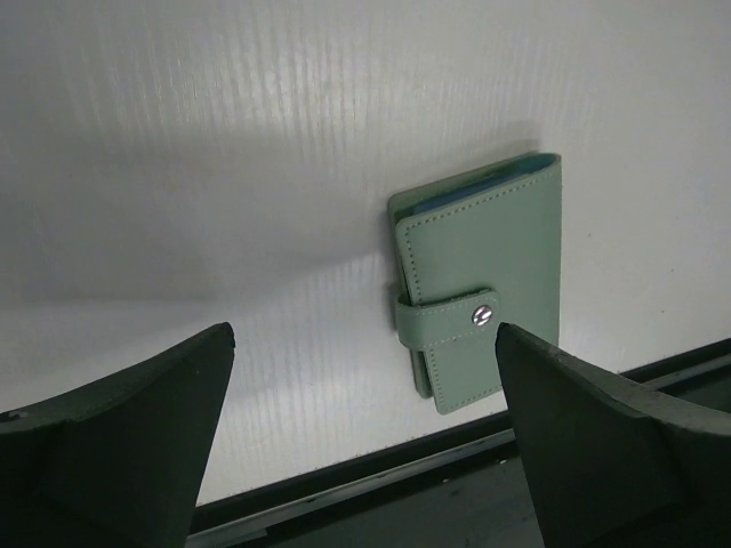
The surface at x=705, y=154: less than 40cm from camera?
yes

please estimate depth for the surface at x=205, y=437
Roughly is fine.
0.12m

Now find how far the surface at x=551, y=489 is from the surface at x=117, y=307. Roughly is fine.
0.14m

